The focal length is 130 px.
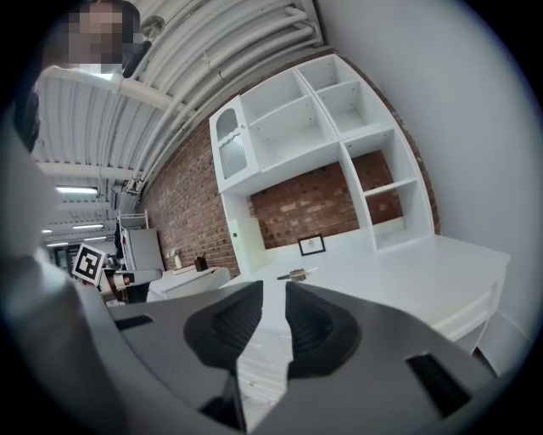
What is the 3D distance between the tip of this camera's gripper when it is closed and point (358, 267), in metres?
0.46

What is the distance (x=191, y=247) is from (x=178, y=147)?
155.9 centimetres

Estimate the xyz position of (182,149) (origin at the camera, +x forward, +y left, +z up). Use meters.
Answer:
(1.514, 1.324, 0.998)

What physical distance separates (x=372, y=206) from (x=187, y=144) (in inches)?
86.69

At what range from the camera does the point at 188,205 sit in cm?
142.1

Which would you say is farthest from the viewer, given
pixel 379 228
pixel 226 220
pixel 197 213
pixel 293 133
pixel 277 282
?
pixel 197 213

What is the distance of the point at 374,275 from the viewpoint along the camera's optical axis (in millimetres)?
313

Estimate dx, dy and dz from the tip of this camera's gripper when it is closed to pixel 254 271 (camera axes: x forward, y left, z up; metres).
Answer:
(0.607, 0.098, -0.265)

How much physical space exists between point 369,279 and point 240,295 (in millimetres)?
411

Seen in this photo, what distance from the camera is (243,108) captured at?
677 millimetres

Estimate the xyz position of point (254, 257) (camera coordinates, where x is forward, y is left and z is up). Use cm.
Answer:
(74.7, 11.3, -24.4)

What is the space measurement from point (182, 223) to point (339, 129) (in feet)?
6.41

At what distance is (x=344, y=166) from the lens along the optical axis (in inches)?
22.77

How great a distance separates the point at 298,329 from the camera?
8.0 cm

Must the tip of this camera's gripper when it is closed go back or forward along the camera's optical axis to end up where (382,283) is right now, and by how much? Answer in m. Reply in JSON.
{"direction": "forward", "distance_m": 0.156}

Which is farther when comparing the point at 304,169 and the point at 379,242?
the point at 304,169

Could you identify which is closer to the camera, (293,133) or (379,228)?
(379,228)

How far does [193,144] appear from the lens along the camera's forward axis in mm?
1406

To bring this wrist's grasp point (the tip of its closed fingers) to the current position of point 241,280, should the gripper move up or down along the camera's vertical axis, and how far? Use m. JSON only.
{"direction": "down", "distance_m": 0.274}

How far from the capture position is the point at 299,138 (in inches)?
30.61

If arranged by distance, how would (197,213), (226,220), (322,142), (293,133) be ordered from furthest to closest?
(197,213)
(226,220)
(293,133)
(322,142)

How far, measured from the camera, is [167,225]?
1.71 meters

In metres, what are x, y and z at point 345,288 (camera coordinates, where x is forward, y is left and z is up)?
(0.315, -0.215, -0.208)

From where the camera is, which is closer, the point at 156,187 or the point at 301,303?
the point at 301,303

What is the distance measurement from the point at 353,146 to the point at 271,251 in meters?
0.79

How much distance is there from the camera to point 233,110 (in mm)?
694

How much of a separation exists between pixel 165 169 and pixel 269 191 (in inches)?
84.32
